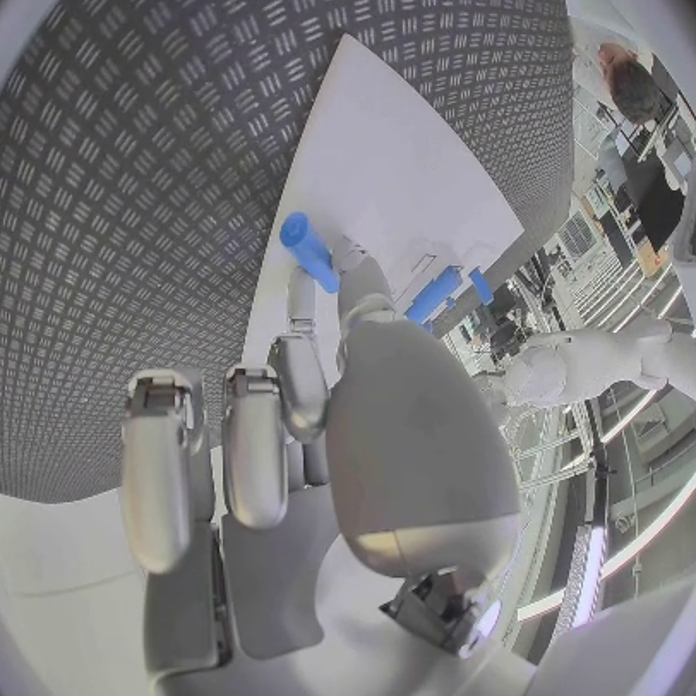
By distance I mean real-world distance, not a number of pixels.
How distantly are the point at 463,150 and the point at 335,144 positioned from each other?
8.7cm

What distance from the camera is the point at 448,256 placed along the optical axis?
0.183 meters

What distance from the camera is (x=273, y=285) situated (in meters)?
0.133

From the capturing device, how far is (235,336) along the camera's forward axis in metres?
0.157

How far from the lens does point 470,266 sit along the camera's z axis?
0.278 meters

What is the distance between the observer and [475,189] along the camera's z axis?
0.148 m

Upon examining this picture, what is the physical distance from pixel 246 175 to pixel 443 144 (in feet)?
0.341

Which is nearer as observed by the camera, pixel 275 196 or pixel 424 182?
pixel 275 196

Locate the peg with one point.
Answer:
(306, 247)

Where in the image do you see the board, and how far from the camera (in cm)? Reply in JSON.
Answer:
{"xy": [400, 144], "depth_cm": 9.5}

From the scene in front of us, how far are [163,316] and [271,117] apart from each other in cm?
9.9

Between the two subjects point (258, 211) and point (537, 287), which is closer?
point (258, 211)

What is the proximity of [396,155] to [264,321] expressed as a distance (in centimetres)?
11.9

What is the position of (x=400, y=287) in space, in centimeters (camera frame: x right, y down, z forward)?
(4.6, -4.3, 19.9)

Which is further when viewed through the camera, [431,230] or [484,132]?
[431,230]

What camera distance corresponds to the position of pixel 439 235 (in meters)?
0.176

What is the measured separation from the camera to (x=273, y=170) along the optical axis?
0.264 ft

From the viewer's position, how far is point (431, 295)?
0.207m

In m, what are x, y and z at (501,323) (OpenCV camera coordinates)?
(1.205, -0.154, 1.583)
